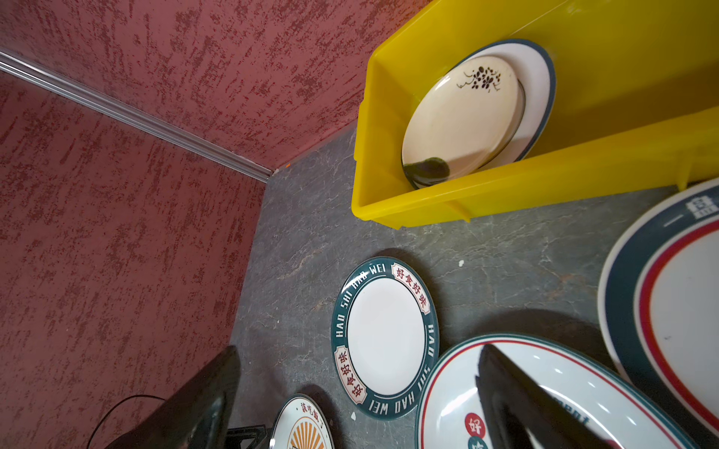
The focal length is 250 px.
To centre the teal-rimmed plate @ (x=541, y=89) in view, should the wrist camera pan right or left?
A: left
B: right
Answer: B
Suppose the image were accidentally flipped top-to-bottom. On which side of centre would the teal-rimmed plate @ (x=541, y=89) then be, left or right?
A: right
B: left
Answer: A
